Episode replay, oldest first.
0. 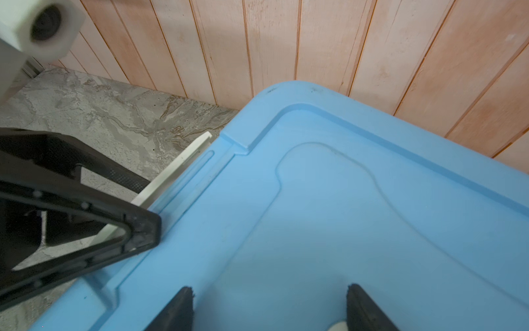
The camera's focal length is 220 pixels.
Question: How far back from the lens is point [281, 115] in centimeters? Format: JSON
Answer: {"result_cm": 14.6}

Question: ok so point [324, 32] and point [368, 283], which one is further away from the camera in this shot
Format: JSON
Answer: {"result": "point [324, 32]"}

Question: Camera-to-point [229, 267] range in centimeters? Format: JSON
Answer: {"result_cm": 10.4}

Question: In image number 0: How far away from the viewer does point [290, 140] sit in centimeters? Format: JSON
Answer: {"result_cm": 13.8}

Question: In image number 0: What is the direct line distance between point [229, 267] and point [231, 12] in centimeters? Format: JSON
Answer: {"result_cm": 28.6}

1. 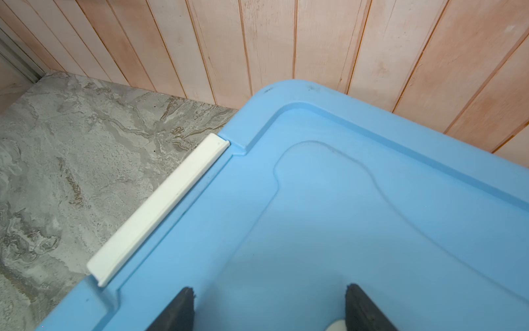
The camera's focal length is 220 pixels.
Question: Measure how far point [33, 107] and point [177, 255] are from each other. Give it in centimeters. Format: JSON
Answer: {"result_cm": 58.7}

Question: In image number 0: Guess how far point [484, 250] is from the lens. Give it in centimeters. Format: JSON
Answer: {"result_cm": 9.8}

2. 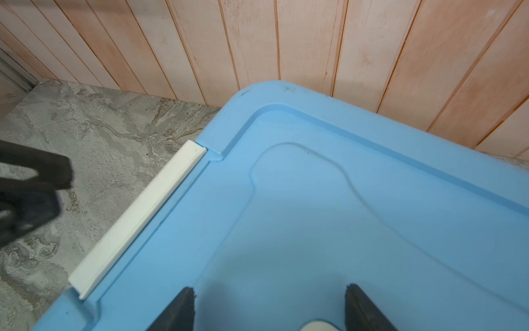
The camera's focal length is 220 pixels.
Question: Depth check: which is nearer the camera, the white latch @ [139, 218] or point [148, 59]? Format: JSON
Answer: {"result": "white latch @ [139, 218]"}

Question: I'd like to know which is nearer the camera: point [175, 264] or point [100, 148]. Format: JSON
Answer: {"result": "point [175, 264]"}

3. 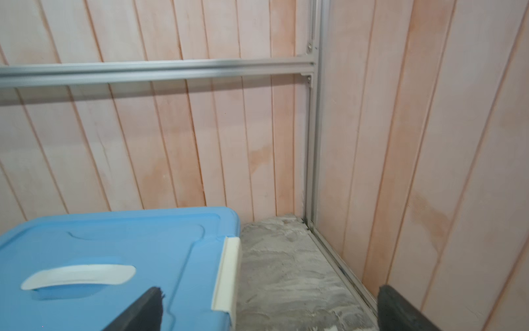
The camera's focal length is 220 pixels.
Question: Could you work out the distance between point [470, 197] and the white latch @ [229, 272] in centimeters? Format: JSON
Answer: {"result_cm": 30.0}

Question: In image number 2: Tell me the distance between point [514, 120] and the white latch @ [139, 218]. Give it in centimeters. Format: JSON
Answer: {"result_cm": 39.7}

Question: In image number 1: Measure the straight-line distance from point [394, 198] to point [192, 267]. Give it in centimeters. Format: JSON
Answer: {"result_cm": 10.8}

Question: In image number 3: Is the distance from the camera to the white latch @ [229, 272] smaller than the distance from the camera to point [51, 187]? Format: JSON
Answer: {"result": true}

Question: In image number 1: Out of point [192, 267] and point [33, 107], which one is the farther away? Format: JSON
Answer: {"result": "point [33, 107]"}

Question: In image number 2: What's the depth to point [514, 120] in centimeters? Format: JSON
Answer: {"result_cm": 25.7}

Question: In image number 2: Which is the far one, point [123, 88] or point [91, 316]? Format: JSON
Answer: {"result": "point [123, 88]"}

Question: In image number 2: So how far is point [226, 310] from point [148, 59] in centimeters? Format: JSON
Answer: {"result_cm": 40.2}

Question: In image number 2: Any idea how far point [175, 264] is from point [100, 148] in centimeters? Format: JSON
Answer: {"result_cm": 38.9}

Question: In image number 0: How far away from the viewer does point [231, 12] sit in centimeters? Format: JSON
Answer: {"result_cm": 28.1}

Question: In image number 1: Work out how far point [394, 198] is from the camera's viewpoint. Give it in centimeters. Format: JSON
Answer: {"result_cm": 11.3}

